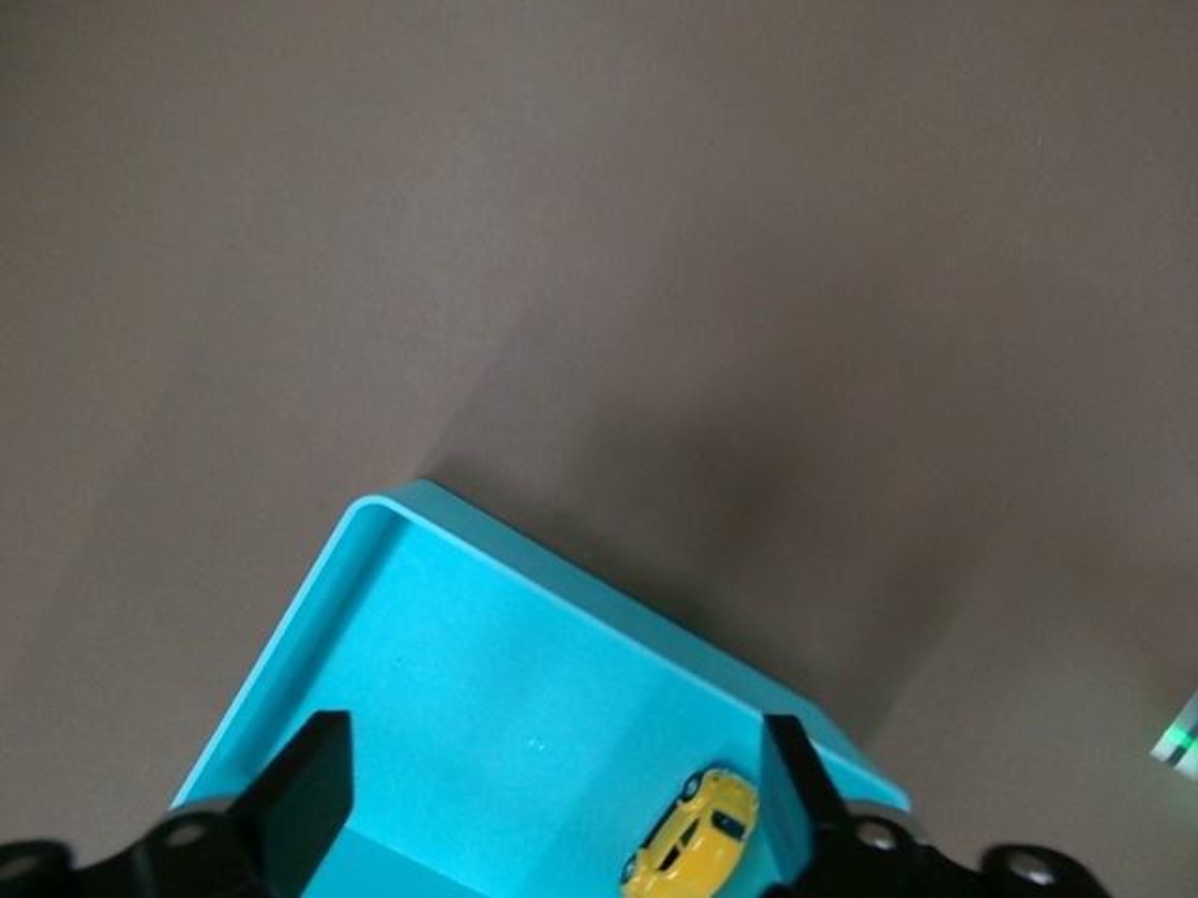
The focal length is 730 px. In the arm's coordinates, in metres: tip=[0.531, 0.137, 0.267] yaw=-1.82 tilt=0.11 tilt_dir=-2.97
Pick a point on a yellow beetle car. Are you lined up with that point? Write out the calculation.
Yellow beetle car: at (697, 835)
Spot straight below the gripper: (567, 477)
Gap right in the picture ≈ 0.072 m
Gap up in the picture ≈ -0.213 m
Picture right, in the arm's axes = (cos(yaw), sin(yaw)) = (cos(-1.82), sin(-1.82)) = (-0.247, -0.969)
Picture up, in the arm's axes = (-sin(yaw), cos(yaw)) = (0.969, -0.247)
Move = gap right × picture right + gap up × picture up = 0.072 × (-0.247, -0.969) + (-0.213) × (0.969, -0.247) = (-0.224, -0.017) m
New position = tip + move = (0.531, 0.137) + (-0.224, -0.017) = (0.307, 0.120) m
Length of the move = √((-0.224)² + (-0.017)²) = 0.225 m
Lined up (within 0.02 m)? 0.225 ≥ 0.02, so no
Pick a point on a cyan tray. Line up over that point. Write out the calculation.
Cyan tray: at (302, 620)
Spot straight below the gripper: (567, 477)
Gap right in the picture ≈ -0.141 m
Gap up in the picture ≈ -0.062 m
Picture right, in the arm's axes = (cos(yaw), sin(yaw)) = (cos(-1.82), sin(-1.82)) = (-0.247, -0.969)
Picture up, in the arm's axes = (-sin(yaw), cos(yaw)) = (0.969, -0.247)
Move = gap right × picture right + gap up × picture up = -0.141 × (-0.247, -0.969) + (-0.062) × (0.969, -0.247) = (-0.025, 0.152) m
New position = tip + move = (0.531, 0.137) + (-0.025, 0.152) = (0.506, 0.289) m
Length of the move = √((-0.025)² + 0.152²) = 0.154 m
Already lined up (within 0.02 m)? 0.154 ≥ 0.02, so no
